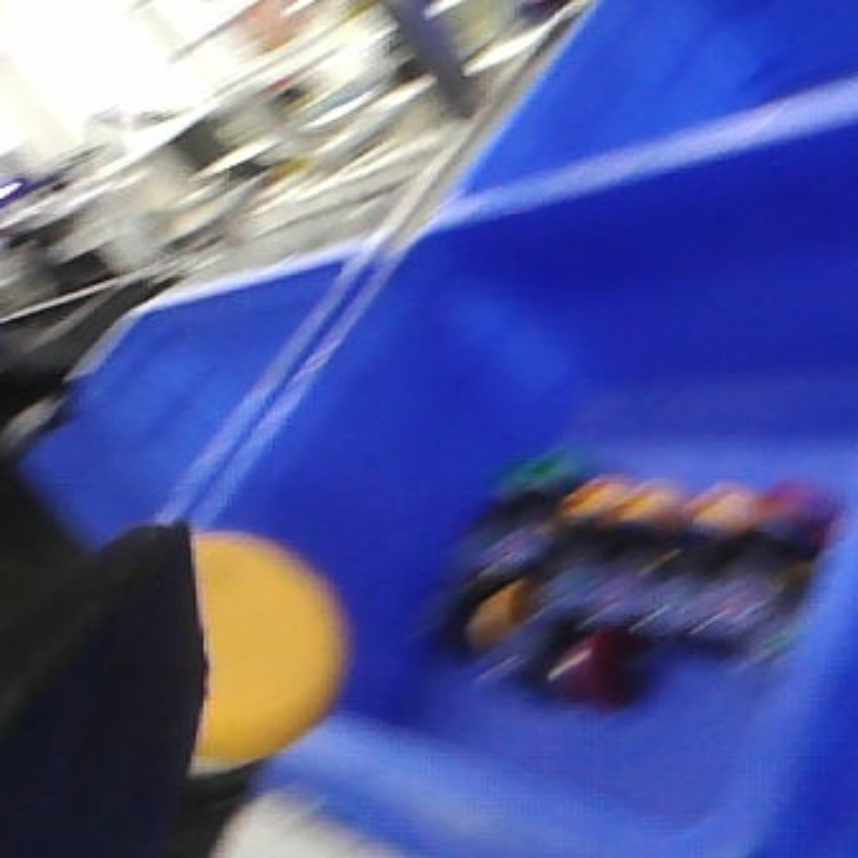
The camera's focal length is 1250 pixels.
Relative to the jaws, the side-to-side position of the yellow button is 4 cm to the left.
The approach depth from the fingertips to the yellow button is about 6 cm.
